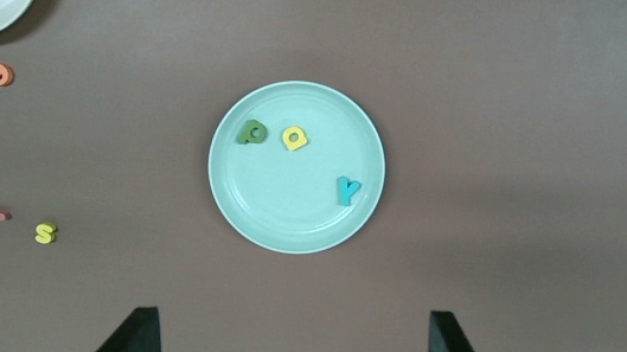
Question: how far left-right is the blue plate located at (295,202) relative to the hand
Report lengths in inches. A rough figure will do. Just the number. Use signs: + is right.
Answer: -1

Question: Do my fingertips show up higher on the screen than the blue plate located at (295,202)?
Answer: no

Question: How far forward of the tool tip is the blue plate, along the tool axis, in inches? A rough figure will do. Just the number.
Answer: 15

